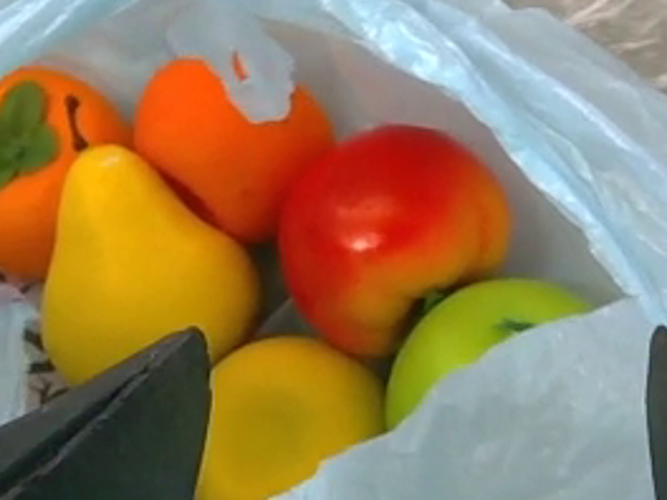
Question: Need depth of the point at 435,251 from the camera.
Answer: Somewhere near 32 cm.

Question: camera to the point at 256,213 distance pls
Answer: It's about 37 cm away.

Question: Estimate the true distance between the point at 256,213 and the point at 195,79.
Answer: Looks like 5 cm.

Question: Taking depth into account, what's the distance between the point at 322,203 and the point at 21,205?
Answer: Around 12 cm.

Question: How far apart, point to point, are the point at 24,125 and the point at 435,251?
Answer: ~17 cm

